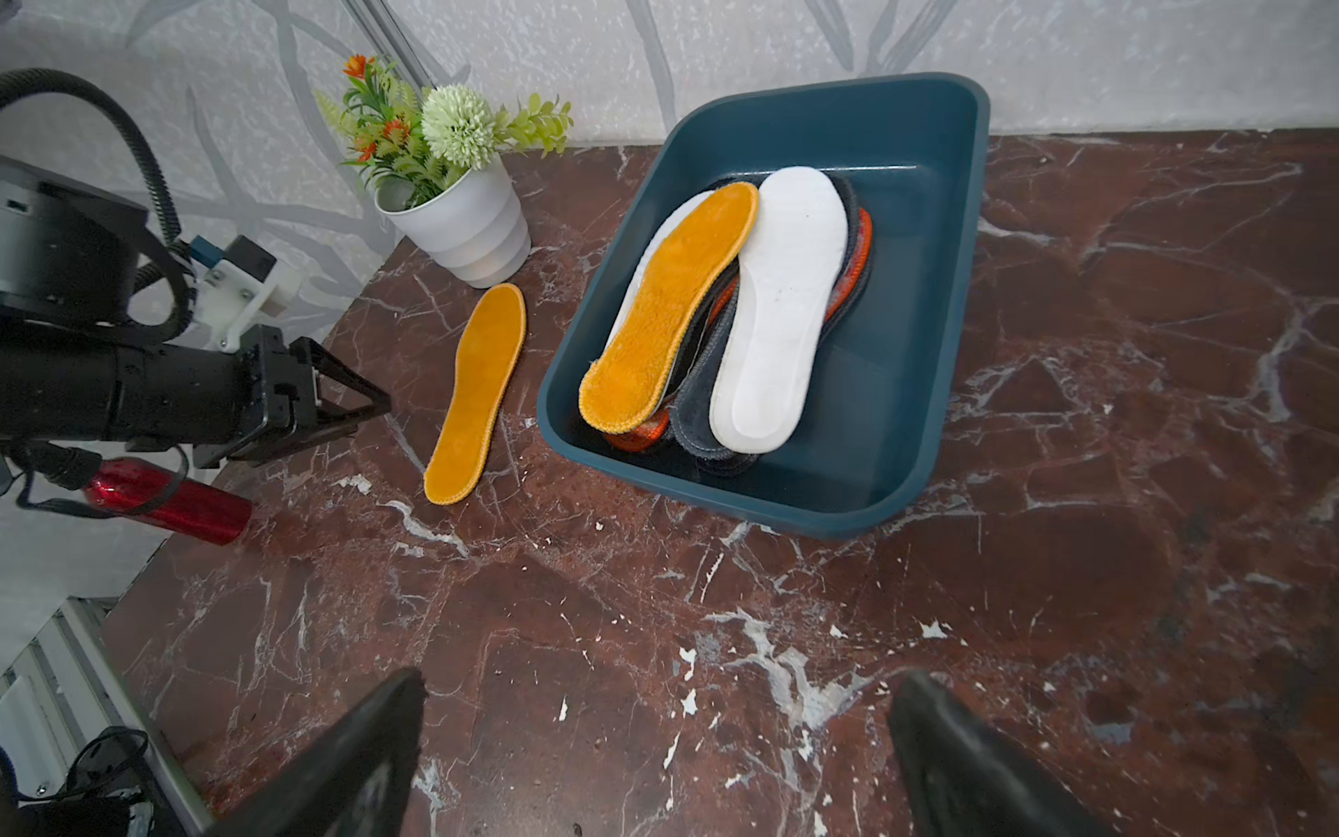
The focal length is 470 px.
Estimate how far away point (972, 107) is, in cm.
33.2
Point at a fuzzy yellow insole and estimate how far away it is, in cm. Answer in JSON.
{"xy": [625, 379], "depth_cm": 32.7}
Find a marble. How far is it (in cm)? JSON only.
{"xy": [662, 658], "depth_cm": 29.6}
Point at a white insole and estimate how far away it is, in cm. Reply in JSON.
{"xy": [792, 251], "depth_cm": 34.7}
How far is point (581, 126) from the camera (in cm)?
63.2
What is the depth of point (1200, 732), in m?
0.210
